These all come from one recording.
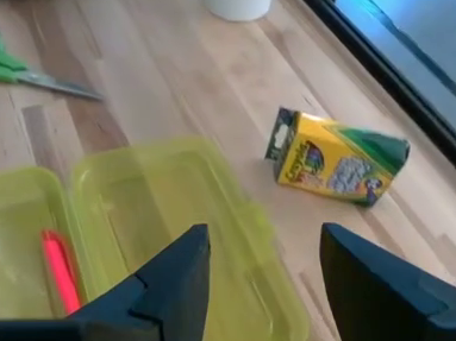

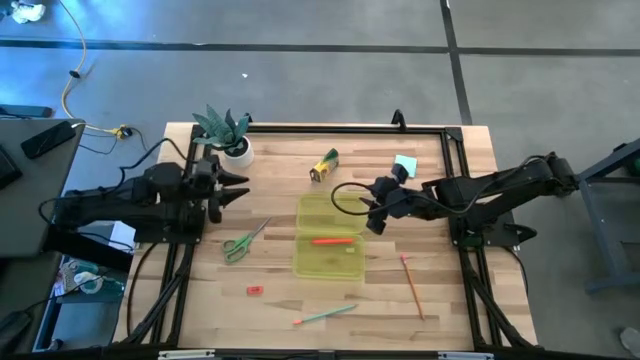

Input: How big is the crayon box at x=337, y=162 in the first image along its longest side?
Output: 12.1 centimeters.
